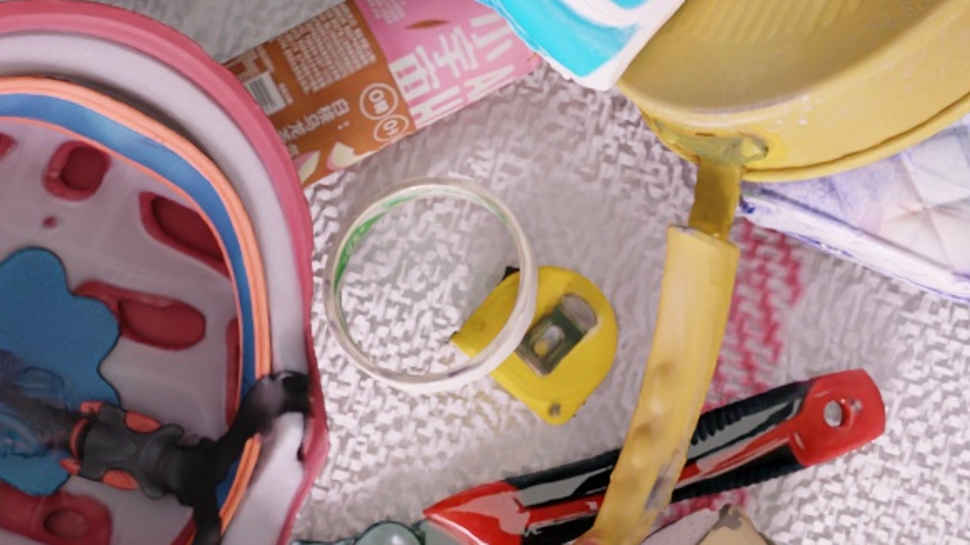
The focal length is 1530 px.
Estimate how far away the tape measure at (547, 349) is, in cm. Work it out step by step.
Edge pixels: (492, 289), (602, 381)
True size ≈ 5.7 cm
Size in pixels = √((602 - 492)² + (381 - 289)²) = 143 px
Depth = focal length × true size / size in pixels = 1530 × 5.7 / 143 = 61.0 cm
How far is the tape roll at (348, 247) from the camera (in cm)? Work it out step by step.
Edge pixels: (430, 177), (430, 394)
True size ≈ 8.5 cm
Size in pixels = 394 - 177 = 217 px
Depth = focal length × true size / size in pixels = 1530 × 8.5 / 217 = 59.9 cm
